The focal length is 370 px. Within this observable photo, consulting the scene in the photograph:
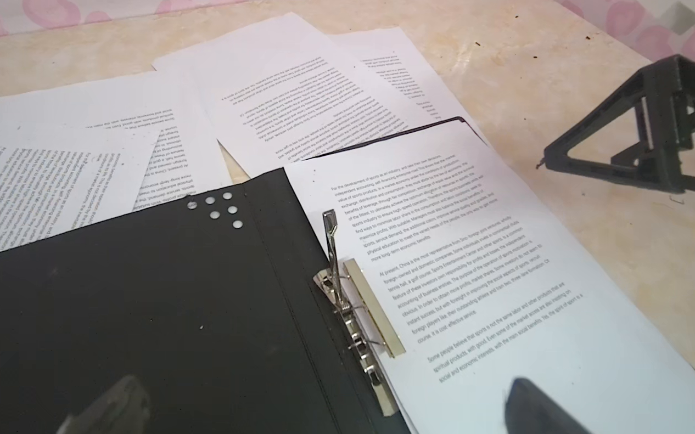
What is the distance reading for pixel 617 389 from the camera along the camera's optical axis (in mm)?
276

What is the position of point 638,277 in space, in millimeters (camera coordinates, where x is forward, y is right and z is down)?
(335, 245, 46)

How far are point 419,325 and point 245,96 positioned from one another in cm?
28.0

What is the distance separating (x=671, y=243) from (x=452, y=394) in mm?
266

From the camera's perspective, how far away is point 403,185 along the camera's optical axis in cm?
34.6

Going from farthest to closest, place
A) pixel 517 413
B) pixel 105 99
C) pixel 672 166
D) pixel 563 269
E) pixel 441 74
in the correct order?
pixel 441 74 > pixel 105 99 > pixel 563 269 > pixel 672 166 > pixel 517 413

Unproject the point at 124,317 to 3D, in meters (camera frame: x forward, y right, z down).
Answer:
(0.245, -0.152, 0.064)

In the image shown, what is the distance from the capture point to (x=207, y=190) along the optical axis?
316 mm

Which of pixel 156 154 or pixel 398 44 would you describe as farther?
pixel 398 44

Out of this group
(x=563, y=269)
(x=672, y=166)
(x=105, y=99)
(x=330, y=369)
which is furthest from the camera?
(x=105, y=99)

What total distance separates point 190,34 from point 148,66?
3.06 inches

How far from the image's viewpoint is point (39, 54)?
0.384m

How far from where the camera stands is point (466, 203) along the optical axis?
346 millimetres

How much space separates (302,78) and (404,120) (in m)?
0.128

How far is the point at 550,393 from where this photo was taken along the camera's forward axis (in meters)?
0.267

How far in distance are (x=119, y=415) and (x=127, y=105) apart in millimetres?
359

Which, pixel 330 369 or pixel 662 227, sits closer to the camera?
pixel 330 369

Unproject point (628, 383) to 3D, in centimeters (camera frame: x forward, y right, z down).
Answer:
(28.0, 19.4, 10.7)

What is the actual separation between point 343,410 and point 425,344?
0.069 metres

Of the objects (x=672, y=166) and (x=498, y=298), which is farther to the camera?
(x=498, y=298)

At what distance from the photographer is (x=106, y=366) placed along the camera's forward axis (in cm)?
22.9

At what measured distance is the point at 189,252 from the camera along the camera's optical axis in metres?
0.280

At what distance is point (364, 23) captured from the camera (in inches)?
20.34
